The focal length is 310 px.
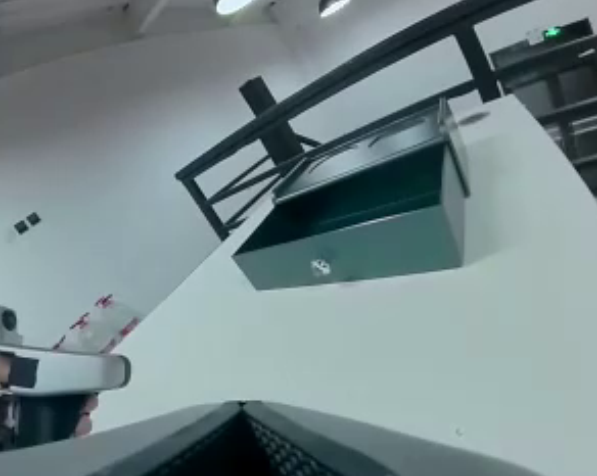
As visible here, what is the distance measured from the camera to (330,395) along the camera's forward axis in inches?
7.67

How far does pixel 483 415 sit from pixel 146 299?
9.344 ft

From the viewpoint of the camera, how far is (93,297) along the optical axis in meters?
2.21

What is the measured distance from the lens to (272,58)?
14.551 ft

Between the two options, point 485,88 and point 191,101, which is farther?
point 191,101

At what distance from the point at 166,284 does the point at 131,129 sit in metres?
1.61

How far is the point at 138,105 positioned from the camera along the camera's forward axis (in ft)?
9.25

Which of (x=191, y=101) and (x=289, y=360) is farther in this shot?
(x=191, y=101)

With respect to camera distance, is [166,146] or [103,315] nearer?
[103,315]

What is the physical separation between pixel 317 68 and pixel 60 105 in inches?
159.42

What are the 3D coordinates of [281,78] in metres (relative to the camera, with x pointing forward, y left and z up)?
(4.447, 0.203, 2.422)

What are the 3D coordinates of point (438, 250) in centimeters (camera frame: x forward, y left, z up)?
(24.1, -11.1, -0.9)

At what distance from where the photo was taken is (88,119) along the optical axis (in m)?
2.44

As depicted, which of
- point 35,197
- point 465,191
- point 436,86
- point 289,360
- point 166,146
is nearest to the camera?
point 289,360

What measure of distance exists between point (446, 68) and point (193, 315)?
4797 millimetres

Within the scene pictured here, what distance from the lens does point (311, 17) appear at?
462.6cm

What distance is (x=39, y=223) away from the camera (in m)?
2.01

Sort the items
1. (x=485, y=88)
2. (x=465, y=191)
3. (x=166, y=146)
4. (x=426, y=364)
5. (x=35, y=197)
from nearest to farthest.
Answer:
(x=426, y=364) < (x=465, y=191) < (x=485, y=88) < (x=35, y=197) < (x=166, y=146)

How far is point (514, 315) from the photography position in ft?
0.58

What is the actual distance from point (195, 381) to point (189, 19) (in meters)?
4.65

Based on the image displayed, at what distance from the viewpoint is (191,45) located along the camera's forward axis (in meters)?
3.43

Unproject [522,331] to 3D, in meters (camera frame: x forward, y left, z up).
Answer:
(0.164, -0.134, -0.053)

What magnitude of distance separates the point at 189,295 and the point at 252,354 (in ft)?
0.88
